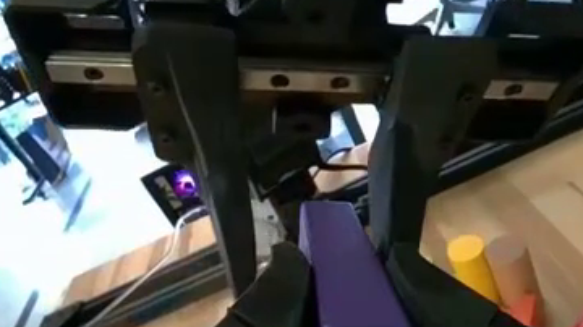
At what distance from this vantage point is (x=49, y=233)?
11.820ft

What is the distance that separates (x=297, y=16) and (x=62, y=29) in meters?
0.073

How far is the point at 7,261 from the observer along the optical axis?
3.499 meters

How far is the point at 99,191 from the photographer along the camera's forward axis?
3.834 metres

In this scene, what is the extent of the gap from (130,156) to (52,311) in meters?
3.594

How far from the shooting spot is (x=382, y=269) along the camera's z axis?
0.097m

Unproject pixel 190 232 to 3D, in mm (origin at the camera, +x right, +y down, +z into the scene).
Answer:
(-144, 99, 748)

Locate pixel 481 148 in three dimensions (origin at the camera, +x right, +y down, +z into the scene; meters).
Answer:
(0.212, -0.017, 0.581)

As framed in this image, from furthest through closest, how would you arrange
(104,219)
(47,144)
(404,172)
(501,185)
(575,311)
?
(47,144) → (104,219) → (501,185) → (575,311) → (404,172)

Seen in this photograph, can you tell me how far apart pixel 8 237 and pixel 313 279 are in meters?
4.389

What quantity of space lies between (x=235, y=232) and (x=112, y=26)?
77 mm

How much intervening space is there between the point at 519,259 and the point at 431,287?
333mm

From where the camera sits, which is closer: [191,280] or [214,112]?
[214,112]

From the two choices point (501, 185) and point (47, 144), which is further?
point (47, 144)

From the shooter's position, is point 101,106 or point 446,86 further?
point 101,106

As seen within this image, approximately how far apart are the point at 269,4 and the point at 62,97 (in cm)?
7.8

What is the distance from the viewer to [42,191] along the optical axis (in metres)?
4.291

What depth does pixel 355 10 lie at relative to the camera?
0.552 feet

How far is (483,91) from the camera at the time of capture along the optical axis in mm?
157

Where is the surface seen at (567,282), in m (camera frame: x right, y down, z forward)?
(0.220, 0.095, 0.410)

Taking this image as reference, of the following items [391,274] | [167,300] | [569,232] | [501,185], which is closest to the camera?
[391,274]

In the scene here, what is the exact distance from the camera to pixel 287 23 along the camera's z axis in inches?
6.66

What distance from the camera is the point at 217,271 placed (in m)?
0.617
